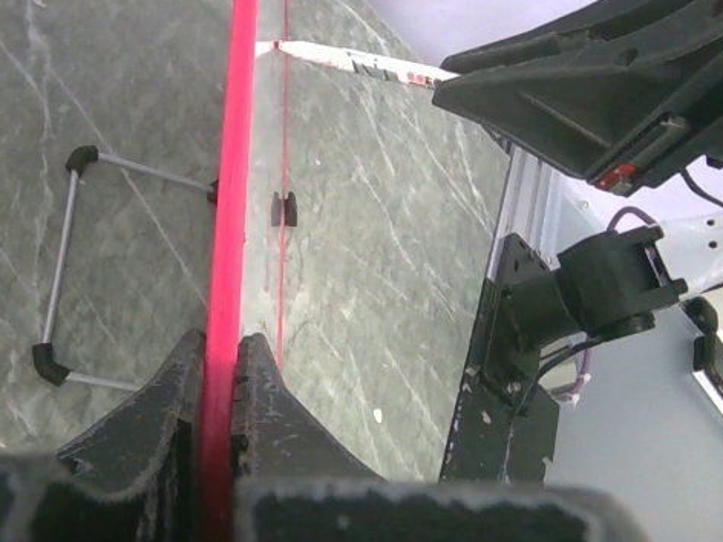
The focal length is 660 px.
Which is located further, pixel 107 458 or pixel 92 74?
pixel 92 74

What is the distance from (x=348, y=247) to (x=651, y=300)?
0.805 feet

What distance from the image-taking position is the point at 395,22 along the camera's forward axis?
804 millimetres

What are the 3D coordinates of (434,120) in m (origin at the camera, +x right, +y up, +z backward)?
(0.075, 0.162, -0.728)

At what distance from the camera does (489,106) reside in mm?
314

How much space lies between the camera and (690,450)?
0.851 m

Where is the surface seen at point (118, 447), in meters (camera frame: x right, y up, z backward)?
(-0.031, -0.022, -0.080)

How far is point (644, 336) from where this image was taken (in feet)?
2.900

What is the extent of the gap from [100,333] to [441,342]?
0.318 metres

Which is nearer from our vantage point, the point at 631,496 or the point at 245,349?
the point at 245,349

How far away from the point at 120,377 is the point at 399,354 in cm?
24.8

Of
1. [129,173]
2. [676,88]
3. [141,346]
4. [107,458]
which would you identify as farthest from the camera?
[129,173]

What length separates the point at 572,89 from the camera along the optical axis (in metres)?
0.298

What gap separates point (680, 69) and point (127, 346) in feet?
1.005

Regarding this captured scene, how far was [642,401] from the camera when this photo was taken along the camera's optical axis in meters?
0.812

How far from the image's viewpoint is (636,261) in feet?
1.900

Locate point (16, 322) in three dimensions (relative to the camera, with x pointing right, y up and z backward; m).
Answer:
(-0.188, -0.028, -0.335)

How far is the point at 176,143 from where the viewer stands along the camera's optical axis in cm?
46.3

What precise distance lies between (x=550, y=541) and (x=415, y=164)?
65.3 cm

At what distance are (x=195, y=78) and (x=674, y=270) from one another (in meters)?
0.413

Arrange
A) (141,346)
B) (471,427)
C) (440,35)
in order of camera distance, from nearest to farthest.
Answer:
1. (141,346)
2. (471,427)
3. (440,35)

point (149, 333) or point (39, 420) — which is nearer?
point (39, 420)

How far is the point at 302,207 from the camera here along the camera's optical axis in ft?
1.751
